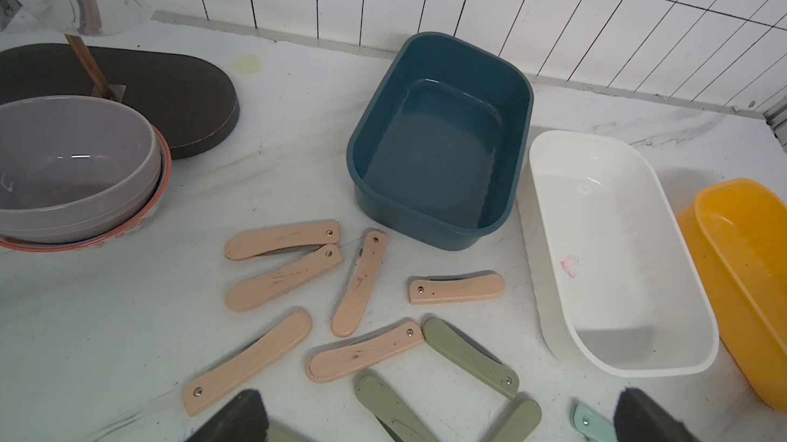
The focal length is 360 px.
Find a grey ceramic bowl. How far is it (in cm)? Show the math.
Pixel: (43, 167)
Edges: (40, 96), (60, 250)
Size in pixels = √((60 − 40)² + (250 − 96)²) = 155 px
Real size ≈ 11.1 cm
Distance = focal length × real size ÷ size in pixels = 360 × 11.1 ÷ 155 = 25.8 cm
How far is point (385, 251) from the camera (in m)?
0.357
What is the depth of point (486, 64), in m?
0.446
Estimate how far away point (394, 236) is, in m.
0.367
